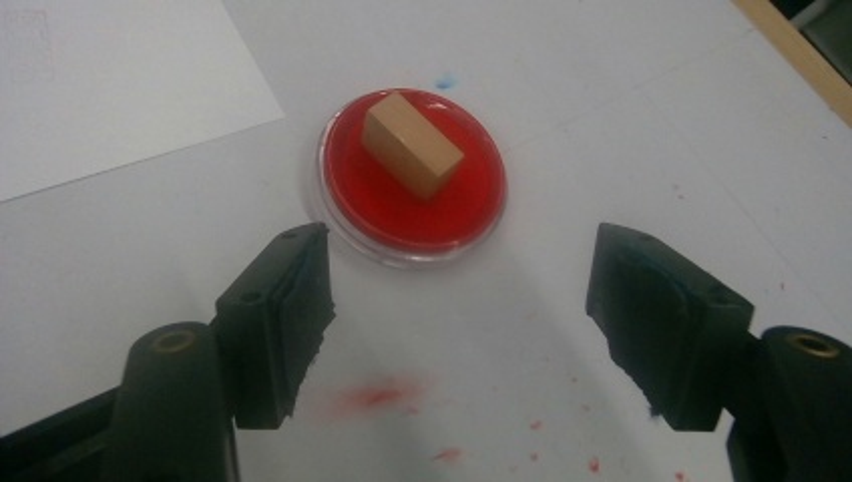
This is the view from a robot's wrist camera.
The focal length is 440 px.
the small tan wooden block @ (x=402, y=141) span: 3.6 cm.
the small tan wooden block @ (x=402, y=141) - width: 2.5 cm.
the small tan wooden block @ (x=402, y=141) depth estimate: 15.2 cm.
